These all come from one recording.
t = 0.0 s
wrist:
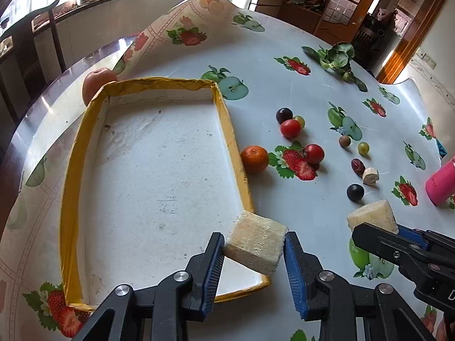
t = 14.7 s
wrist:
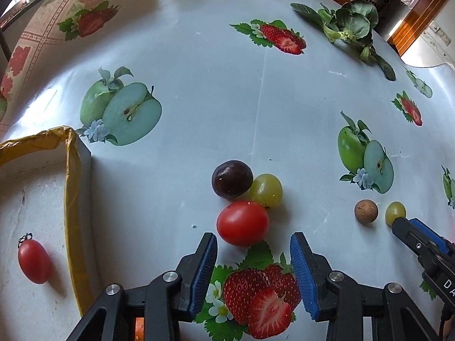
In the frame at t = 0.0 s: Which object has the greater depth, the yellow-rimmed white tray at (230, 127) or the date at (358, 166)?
date
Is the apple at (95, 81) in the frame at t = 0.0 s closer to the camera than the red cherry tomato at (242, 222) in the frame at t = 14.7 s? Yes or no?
no
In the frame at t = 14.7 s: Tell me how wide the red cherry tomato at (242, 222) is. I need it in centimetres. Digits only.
3.2
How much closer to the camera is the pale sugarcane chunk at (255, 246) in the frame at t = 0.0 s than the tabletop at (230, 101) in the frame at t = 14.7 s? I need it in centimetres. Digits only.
5.4
